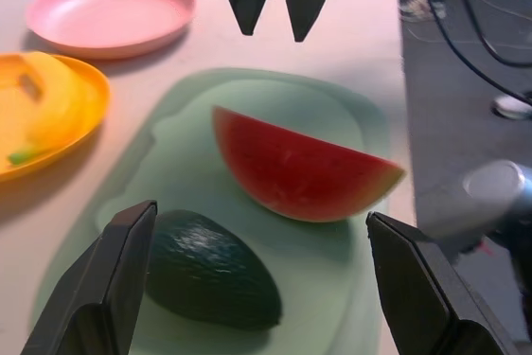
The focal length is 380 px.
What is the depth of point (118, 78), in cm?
38.9
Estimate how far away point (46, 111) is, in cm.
30.5
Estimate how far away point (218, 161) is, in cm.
30.6
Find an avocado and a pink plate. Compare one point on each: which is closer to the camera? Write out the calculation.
Avocado: pixel (212, 271), depth ≈ 18.2 cm
Pink plate: pixel (113, 10), depth ≈ 47.0 cm
Depths: 18.2 < 47.0
Answer: avocado
